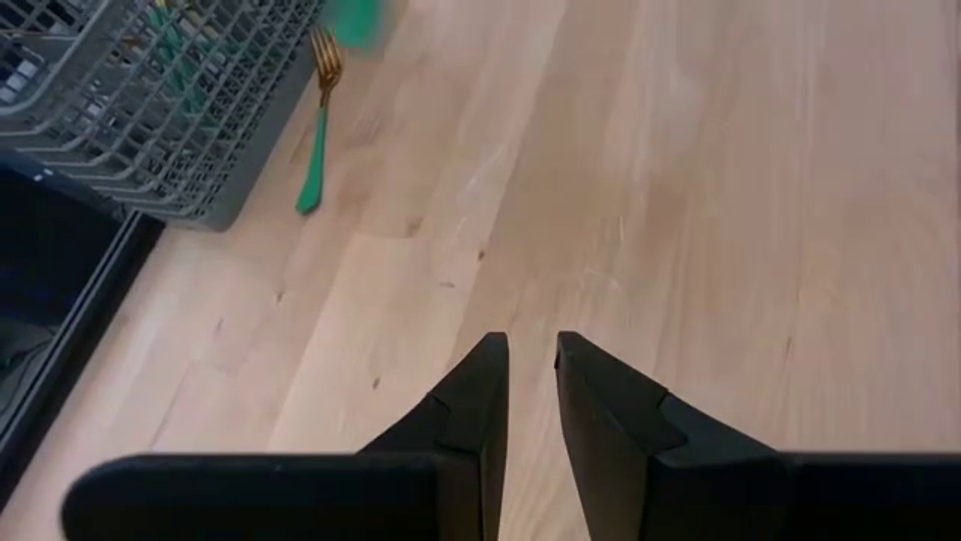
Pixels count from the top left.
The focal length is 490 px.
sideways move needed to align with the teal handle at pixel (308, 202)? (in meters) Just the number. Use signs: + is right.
-0.130
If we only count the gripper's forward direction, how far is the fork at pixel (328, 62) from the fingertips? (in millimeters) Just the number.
327
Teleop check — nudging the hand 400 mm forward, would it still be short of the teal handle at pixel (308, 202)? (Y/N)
N
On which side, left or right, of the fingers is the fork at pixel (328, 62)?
left
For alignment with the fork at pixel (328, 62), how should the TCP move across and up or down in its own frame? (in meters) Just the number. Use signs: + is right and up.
[-0.137, 0.084]
